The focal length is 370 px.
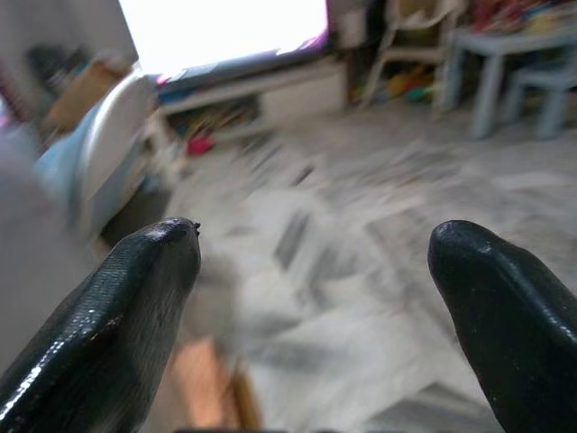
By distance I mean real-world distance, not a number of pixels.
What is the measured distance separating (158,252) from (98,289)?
0.047ft

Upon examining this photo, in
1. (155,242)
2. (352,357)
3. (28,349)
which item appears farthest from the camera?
(352,357)

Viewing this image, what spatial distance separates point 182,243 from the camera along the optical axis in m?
0.088

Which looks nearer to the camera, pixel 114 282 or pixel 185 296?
pixel 114 282

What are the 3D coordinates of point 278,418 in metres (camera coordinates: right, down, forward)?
(-0.027, 0.482, 0.877)

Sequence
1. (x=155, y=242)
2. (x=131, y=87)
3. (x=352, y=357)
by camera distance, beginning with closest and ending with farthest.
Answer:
(x=155, y=242) < (x=131, y=87) < (x=352, y=357)

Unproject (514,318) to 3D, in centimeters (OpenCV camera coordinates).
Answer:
(4.3, 1.9, 6.9)

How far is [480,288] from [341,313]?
41.29 inches

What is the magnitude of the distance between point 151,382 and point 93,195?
2.368 feet

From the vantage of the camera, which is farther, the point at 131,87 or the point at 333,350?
the point at 333,350

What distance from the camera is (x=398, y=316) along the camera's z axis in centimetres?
104.8

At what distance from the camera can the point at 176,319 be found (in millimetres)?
88

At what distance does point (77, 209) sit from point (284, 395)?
2.110 feet

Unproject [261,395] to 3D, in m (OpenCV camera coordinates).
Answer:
(-0.071, 0.451, 0.924)

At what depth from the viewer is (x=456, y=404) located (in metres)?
0.852

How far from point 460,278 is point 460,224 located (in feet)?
0.053

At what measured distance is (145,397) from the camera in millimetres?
71

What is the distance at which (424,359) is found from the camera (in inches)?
36.86

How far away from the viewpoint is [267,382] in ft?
3.111

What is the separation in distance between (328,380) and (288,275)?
399 millimetres

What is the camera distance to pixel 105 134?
0.669 meters

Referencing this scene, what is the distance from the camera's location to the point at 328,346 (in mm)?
1002

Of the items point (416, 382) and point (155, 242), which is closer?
point (155, 242)
